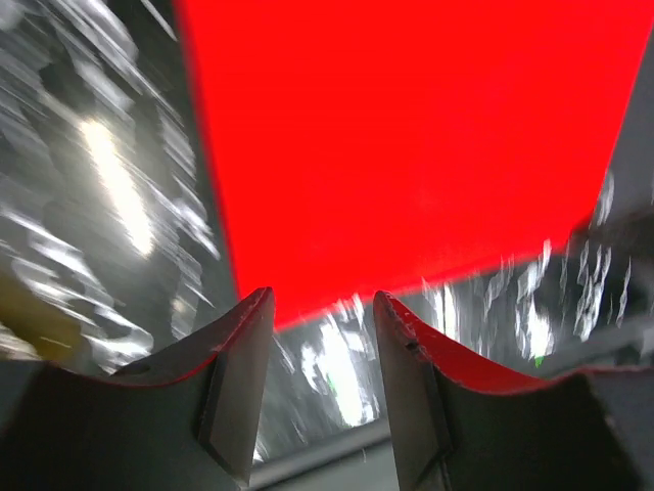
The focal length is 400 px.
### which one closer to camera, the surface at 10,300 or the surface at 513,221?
The surface at 10,300

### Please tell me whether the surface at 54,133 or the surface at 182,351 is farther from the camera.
The surface at 54,133

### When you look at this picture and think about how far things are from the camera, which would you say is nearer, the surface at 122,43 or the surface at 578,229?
The surface at 122,43

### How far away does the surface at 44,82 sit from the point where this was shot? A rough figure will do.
171 mm

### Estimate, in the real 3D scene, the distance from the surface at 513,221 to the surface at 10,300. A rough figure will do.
303 mm

